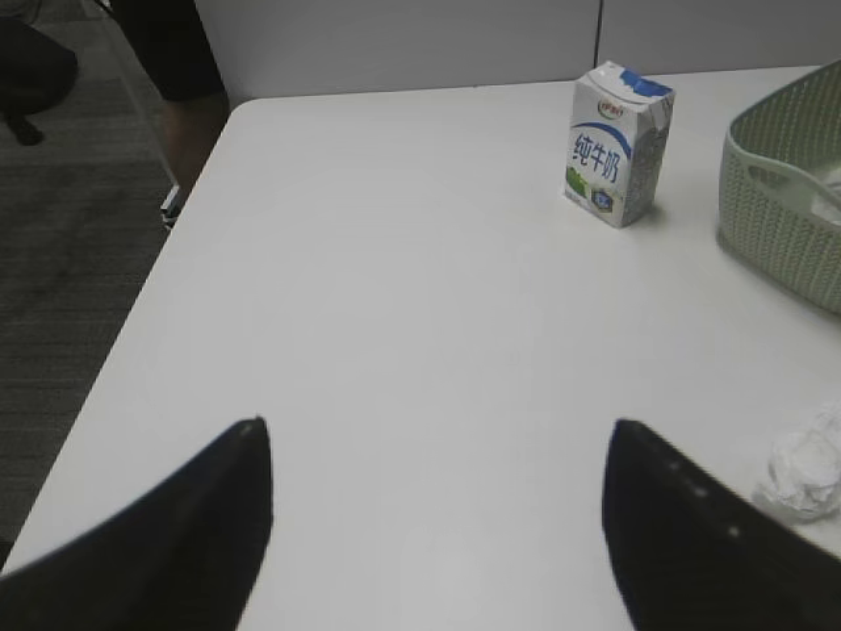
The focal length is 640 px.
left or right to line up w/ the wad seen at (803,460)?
right
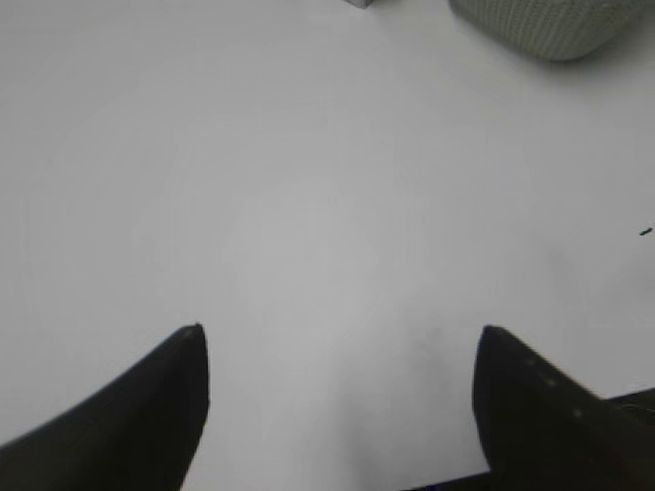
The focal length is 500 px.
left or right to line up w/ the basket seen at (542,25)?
right
